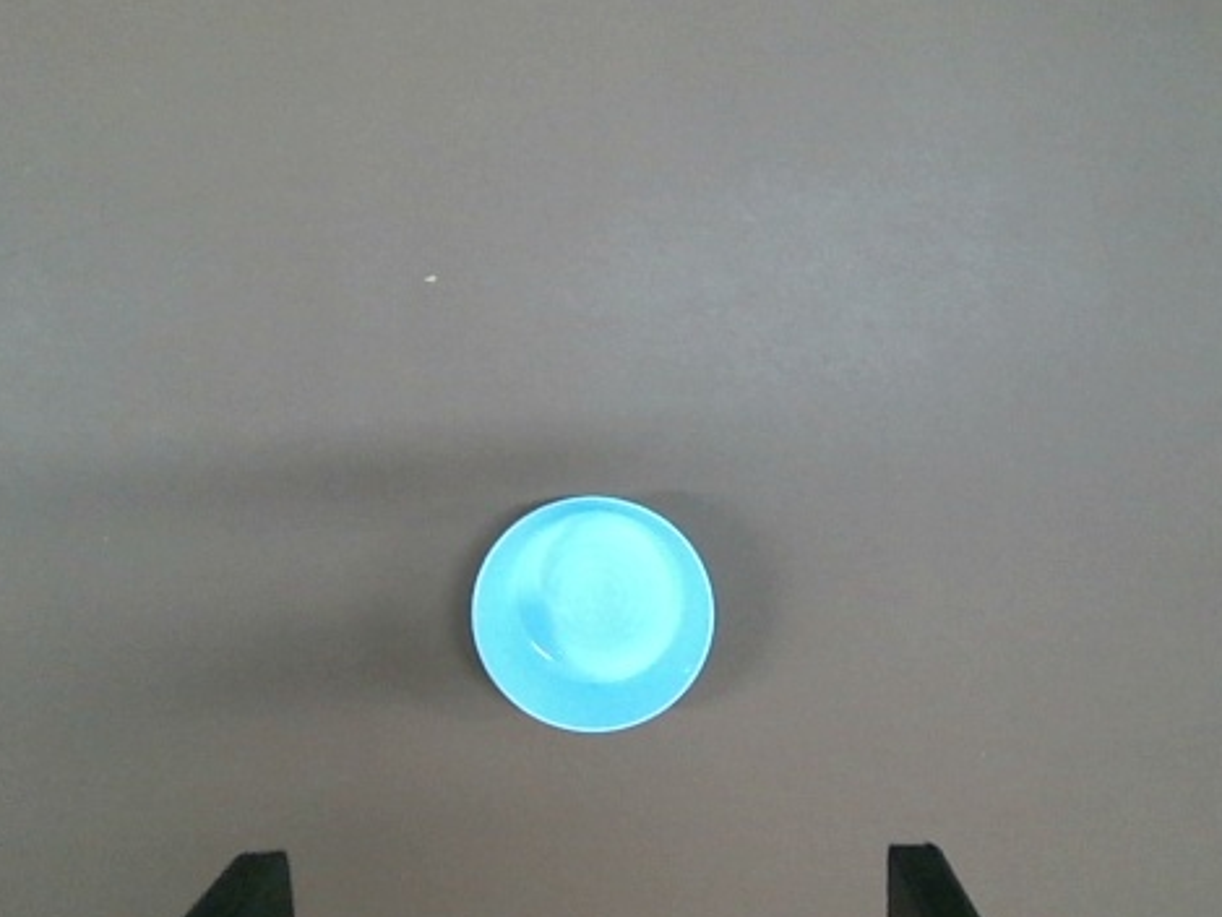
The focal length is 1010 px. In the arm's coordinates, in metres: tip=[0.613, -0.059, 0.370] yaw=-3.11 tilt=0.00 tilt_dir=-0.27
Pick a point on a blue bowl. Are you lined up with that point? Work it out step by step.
Blue bowl: pixel (590, 597)
Spot straight below the gripper: (633, 530)
Offset right in the image ≈ -0.024 m
Offset up in the image ≈ -0.037 m
Image right, in the arm's axes = (cos(yaw), sin(yaw)) = (cos(-3.11), sin(-3.11)) = (-1.000, -0.032)
Image up, in the arm's axes = (-sin(yaw), cos(yaw)) = (0.032, -1.000)
Move = offset right × image right + offset up × image up = -0.024 × (-1.000, -0.032) + (-0.037) × (0.032, -1.000) = (0.023, 0.038) m
New position = tip + move = (0.613, -0.059) + (0.023, 0.038) = (0.636, -0.021) m
Length of the move = √(0.023² + 0.038²) = 0.044 m
Lined up (within 0.02 m)? 0.044 ≥ 0.02, so no
